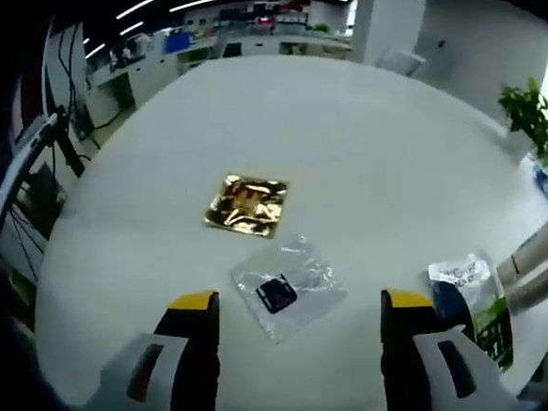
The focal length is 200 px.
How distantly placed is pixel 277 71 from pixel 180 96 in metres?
0.29

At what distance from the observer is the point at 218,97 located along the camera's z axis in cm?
36.0

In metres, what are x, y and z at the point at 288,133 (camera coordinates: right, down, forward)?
(0.018, -0.098, 0.258)

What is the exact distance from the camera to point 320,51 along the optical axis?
3098mm

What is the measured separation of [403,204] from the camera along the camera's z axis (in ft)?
0.58

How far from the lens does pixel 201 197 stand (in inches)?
7.45

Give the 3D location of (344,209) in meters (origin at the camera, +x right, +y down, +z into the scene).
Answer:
(0.065, 0.003, 0.176)

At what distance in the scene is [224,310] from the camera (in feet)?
0.41

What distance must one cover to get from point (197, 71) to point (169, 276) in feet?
2.37

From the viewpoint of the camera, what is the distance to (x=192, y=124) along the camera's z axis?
0.29 metres

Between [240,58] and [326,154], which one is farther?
[240,58]

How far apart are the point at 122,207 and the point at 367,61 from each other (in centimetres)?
267.4

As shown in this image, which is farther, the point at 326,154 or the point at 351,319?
the point at 326,154

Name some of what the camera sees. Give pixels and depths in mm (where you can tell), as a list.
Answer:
- dark green packet (470,301)
- white round table (369,136): 257 mm
- potted plant (529,117)
- gold foil sachet (246,204): 182 mm

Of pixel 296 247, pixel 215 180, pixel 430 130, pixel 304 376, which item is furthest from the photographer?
pixel 430 130

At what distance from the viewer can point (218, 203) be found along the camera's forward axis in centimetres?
18.4

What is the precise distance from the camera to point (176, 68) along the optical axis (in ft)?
5.46

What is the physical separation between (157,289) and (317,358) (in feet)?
0.43
